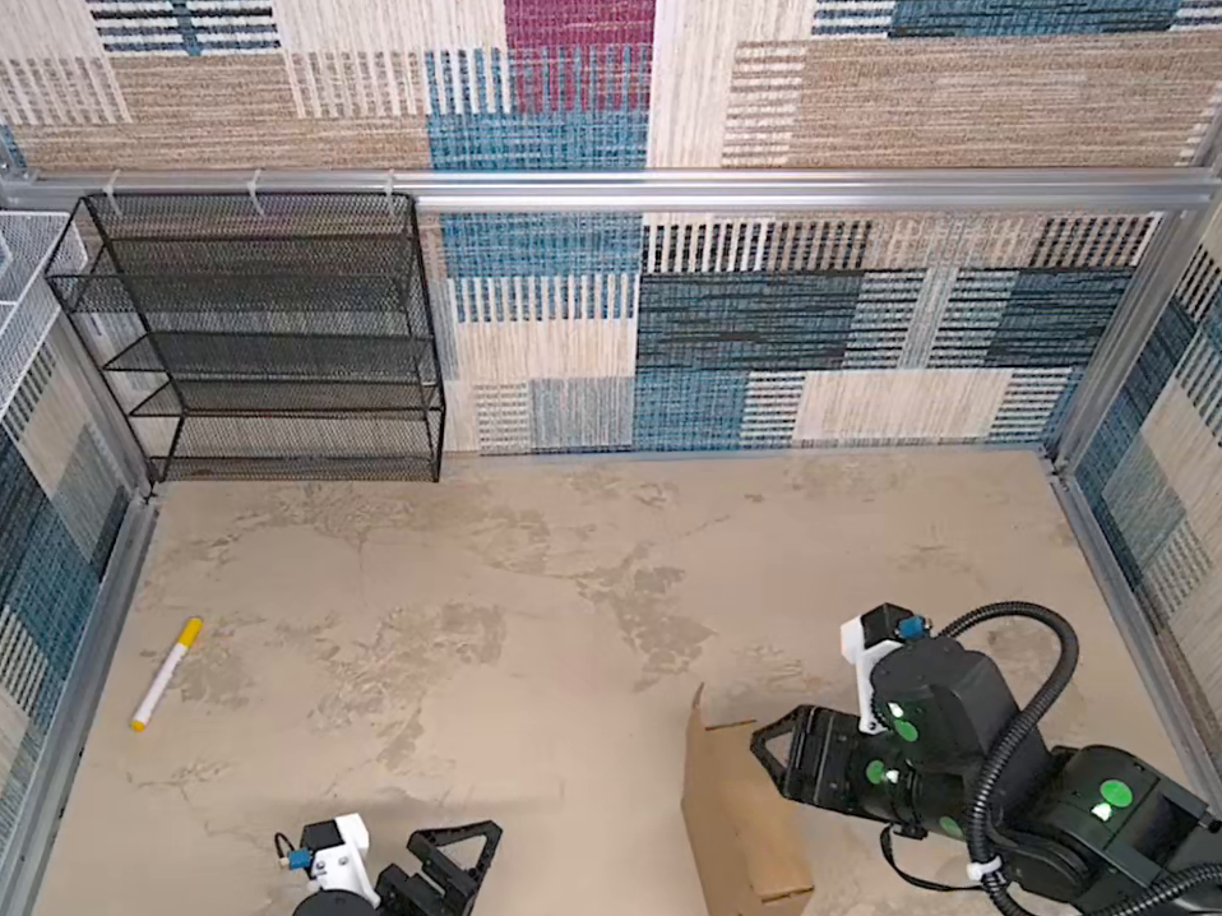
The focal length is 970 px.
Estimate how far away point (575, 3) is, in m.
0.852
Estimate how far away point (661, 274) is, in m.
1.093
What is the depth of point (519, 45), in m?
0.878
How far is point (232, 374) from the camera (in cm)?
116.5
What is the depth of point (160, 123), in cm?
92.3
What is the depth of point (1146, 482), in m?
1.131
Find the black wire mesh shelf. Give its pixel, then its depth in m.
(249, 334), 1.126 m
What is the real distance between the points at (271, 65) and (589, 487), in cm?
57.6
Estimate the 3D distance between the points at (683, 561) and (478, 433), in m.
0.323
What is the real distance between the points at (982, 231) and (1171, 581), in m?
0.445
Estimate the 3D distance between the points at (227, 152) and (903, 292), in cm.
74.6
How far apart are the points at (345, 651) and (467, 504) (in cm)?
25.2
